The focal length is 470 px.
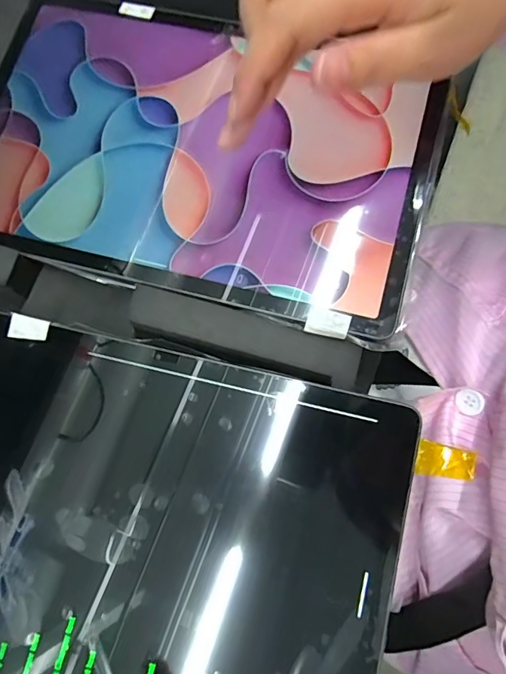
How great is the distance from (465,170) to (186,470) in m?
1.24

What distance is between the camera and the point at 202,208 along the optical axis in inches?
9.79

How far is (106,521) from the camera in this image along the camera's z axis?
0.700 feet

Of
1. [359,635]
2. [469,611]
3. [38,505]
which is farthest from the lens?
[469,611]

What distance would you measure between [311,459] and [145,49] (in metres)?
0.25

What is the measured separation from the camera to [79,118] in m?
0.27

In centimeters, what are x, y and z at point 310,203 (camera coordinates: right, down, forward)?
(3.0, -6.8, 24.8)

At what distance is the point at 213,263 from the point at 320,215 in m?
0.06

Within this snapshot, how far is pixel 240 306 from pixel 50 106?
0.17m

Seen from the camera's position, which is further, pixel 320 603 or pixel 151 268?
pixel 151 268

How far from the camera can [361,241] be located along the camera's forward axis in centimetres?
24.0

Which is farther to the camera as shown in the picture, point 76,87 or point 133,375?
point 76,87

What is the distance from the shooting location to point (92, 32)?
11.09 inches

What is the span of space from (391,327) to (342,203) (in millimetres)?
71

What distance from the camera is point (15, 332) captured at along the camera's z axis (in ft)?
0.79

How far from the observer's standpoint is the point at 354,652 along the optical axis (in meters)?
0.19

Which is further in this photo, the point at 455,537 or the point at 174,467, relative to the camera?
the point at 455,537

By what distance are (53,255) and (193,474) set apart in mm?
135

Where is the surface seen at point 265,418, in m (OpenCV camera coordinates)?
(0.006, 0.039, 0.220)

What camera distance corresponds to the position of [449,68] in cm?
21.5

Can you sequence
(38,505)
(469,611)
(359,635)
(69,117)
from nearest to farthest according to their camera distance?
(359,635), (38,505), (69,117), (469,611)

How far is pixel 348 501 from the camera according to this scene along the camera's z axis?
20.7cm

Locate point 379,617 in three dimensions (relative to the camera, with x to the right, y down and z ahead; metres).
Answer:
(0.053, 0.118, 0.194)
